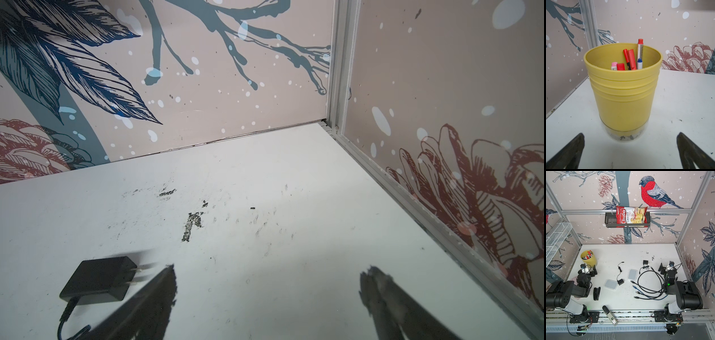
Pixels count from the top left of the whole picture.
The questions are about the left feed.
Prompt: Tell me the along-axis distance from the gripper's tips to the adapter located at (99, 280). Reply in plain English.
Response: Along where the gripper points, the separation between its tips and the adapter located at (99, 280) is 2.6 inches.

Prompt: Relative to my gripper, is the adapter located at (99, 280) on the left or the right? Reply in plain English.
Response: With the gripper as reference, the adapter located at (99, 280) sits to the left.

